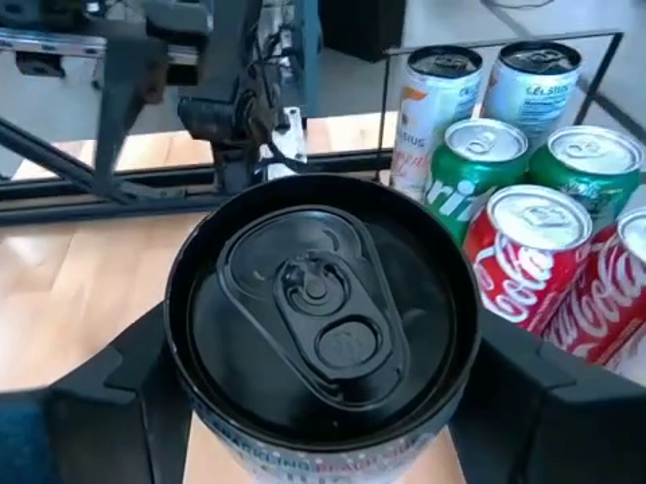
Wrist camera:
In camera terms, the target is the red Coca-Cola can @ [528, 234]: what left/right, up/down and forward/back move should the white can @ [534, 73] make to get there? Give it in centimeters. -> 4.2 centimetres to the left, 11.8 centimetres down, 6.0 centimetres back
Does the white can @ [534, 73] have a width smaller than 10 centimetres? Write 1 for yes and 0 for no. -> 1
